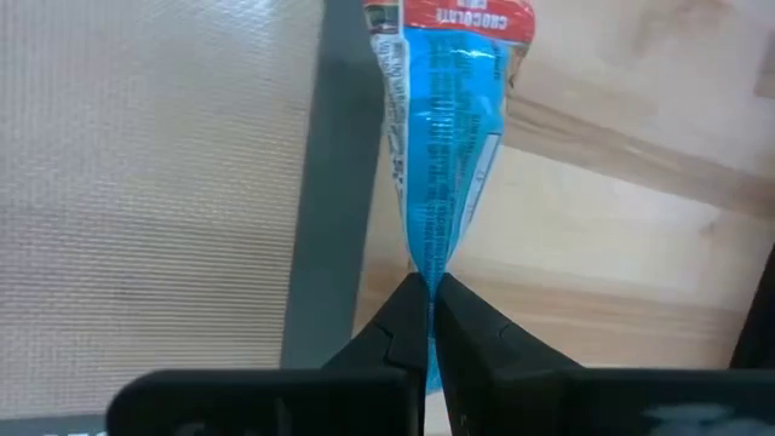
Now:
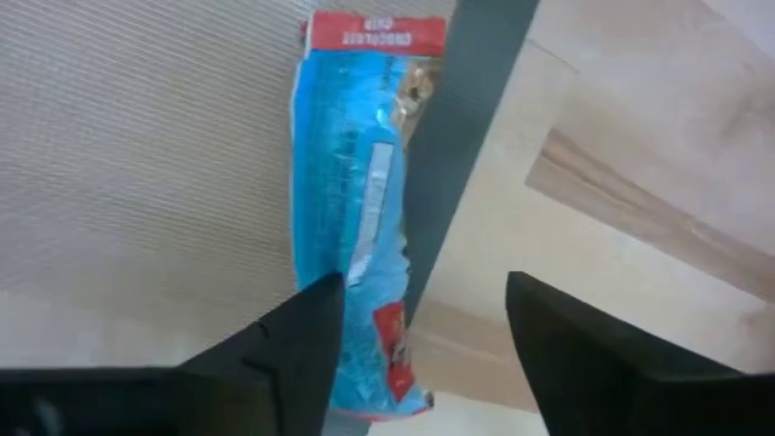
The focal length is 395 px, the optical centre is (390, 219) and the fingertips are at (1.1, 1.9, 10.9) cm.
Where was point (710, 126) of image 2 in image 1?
[620, 41]
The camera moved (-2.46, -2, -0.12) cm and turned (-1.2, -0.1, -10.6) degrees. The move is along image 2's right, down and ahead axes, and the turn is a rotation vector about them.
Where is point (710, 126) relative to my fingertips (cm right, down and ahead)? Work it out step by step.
Same point in image 1: (620, 41)
Lens distortion: small
Without the rotation = (620, 41) rotated by (1.2, 0.1, 10.6) degrees = (653, 77)
Shift in x = 653 − 710 = -57 px
Pixels from centre = 653 − 390 = 263 px
Depth = (focal length × move right − pixels from centre × move ahead) / shift = (395 × (-2.46) − 263 × (-0.12)) / (-57) = (-971.7 − (-31.56)) / (-57) = -940.14 / (-57) = 16.5 cm
Right of the camera = (x − centre x) × depth / focal length = (710 − 390) × 16.5 / 395 = 13.4 cm
Down from the camera = (y − centre y) × depth / focal length = (126 − 219) × 16.5 / 395 = -3.9 cm
Offset = (right, down, depth) − fingertips = (13.4, -3.9, 16.5) − (1.1, 1.9, 10.9) = (12.3, -5.8, 5.6) cm
Between the fingers? no
